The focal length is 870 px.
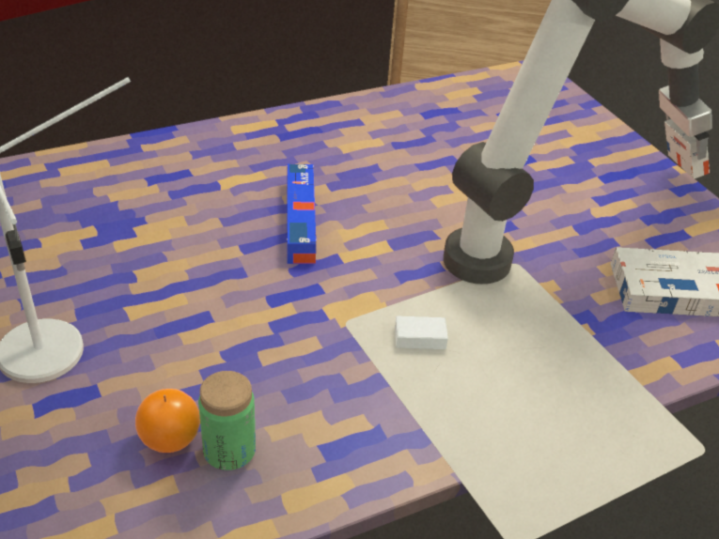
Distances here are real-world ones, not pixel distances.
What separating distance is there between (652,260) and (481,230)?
27.3 centimetres

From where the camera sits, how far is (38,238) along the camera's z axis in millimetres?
1325

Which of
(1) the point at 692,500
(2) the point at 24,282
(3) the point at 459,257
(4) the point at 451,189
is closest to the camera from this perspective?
(2) the point at 24,282

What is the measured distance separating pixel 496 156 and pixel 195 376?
1.637ft

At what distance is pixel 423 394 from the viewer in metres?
1.134

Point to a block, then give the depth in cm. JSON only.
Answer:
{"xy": [421, 332], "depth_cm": 118.7}

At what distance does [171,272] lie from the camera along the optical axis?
1283 millimetres

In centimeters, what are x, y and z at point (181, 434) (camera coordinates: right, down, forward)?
(-20.5, 19.0, 100.7)

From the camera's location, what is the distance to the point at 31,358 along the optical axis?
1123 mm

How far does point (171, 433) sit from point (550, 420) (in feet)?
1.550

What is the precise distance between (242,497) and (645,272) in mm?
678

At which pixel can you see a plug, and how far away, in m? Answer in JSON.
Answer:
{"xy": [16, 250], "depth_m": 0.854}

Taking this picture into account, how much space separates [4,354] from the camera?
1.126m

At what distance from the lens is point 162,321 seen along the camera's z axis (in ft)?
3.959

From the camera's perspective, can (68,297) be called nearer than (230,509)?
No

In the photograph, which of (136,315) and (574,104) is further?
(574,104)

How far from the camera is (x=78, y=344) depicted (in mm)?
1147

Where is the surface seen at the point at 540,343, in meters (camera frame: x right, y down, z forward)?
(0.252, 0.103, 1.218)

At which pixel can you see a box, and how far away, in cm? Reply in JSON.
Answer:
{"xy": [685, 150], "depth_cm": 144.6}

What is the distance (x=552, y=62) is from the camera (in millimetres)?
1123
